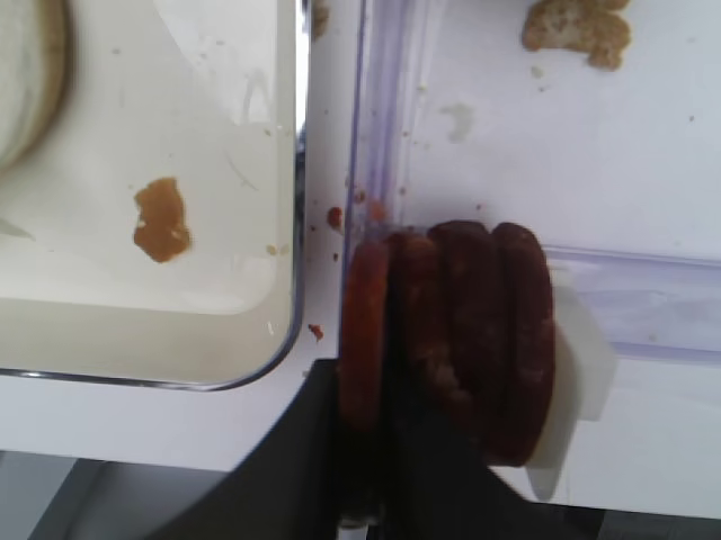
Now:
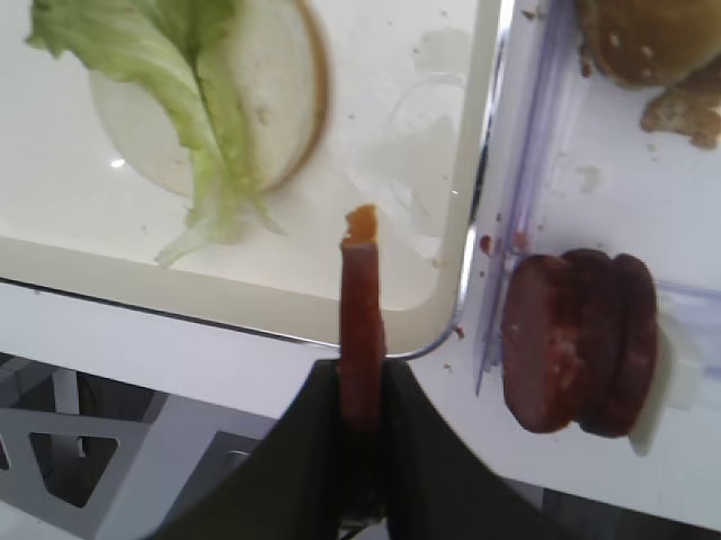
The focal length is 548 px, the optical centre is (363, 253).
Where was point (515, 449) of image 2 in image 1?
hidden
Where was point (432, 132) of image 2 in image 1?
[237, 65]
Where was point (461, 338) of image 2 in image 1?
[319, 338]
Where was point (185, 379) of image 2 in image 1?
out of view
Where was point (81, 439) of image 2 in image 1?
out of view
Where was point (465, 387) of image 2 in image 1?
hidden
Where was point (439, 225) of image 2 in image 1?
[270, 198]
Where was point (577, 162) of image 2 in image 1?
[441, 99]
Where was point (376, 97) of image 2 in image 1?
[146, 14]
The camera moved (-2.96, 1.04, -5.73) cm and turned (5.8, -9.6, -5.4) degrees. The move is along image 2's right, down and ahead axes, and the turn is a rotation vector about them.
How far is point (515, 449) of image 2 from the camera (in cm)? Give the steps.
Same point in image 1: hidden, so can't triangulate
Estimated depth ≈ 24.9 cm
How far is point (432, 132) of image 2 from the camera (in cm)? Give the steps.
Same point in image 1: (237, 65)
Lens distortion: small
With the camera's turn undone = (237, 65) rotated by (-5.8, 9.6, 5.4) degrees = (348, 122)
Shift in x = 348 − 432 = -84 px
Pixels from centre = 348 − 363 = -15 px
Depth = (focal length × move right − pixels from centre × move ahead) ÷ shift = (548 × (-2.96) − (-15) × (-5.73)) ÷ (-84) = (-1622.08 − 85.95) ÷ (-84) = -1708.03 ÷ (-84) = 20.3 cm
